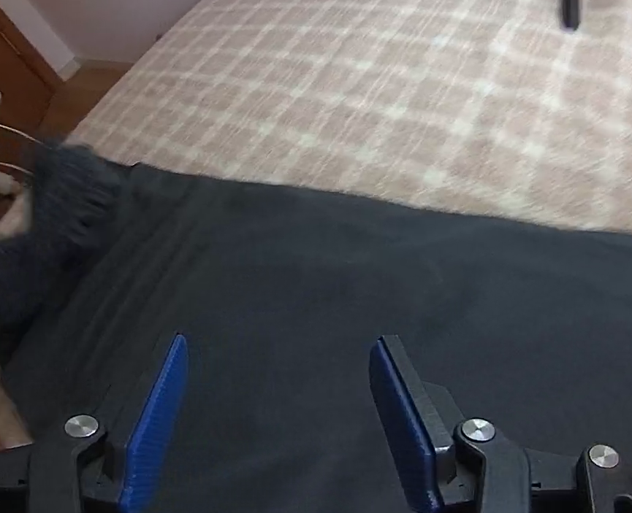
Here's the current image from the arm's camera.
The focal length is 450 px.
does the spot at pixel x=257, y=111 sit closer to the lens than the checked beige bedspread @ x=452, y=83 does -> No.
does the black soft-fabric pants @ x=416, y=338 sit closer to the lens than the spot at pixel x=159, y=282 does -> Yes.
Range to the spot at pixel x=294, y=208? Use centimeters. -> 25.9 centimeters.
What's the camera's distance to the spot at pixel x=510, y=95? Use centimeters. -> 25.2 centimeters.
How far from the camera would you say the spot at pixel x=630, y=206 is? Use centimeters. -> 19.4 centimeters.
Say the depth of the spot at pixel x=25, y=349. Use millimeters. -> 283 millimeters.
